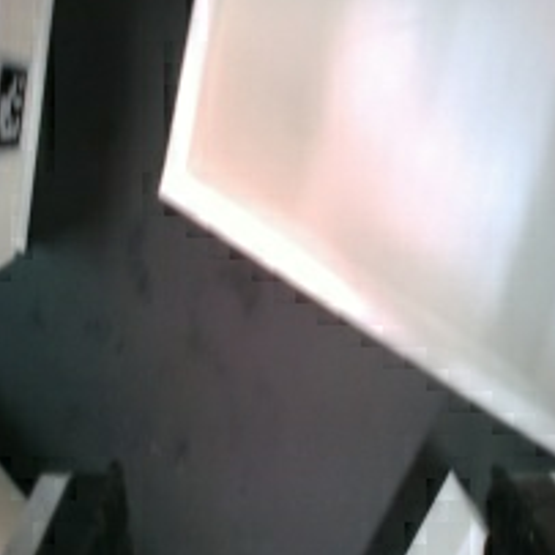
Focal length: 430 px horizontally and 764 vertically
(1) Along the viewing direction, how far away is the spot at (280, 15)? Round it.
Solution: The spot at (280, 15) sits about 20 centimeters away.
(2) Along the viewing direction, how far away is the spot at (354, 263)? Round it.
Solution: The spot at (354, 263) sits about 22 centimeters away.
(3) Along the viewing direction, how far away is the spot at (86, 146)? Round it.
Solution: The spot at (86, 146) sits about 21 centimeters away.
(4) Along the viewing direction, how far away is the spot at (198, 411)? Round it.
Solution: The spot at (198, 411) sits about 23 centimeters away.
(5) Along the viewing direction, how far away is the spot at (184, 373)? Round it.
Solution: The spot at (184, 373) sits about 23 centimeters away.
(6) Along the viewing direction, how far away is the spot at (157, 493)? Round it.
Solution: The spot at (157, 493) sits about 24 centimeters away.
